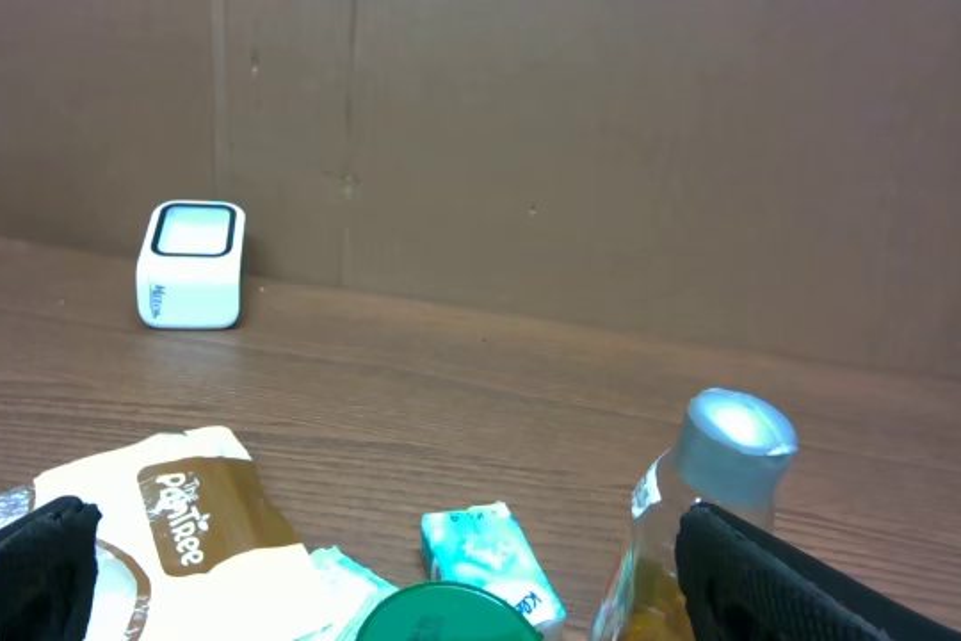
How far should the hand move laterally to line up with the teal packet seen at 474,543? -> right by 1.4 in
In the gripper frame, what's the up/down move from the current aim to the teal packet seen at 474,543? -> down by 6.2 in
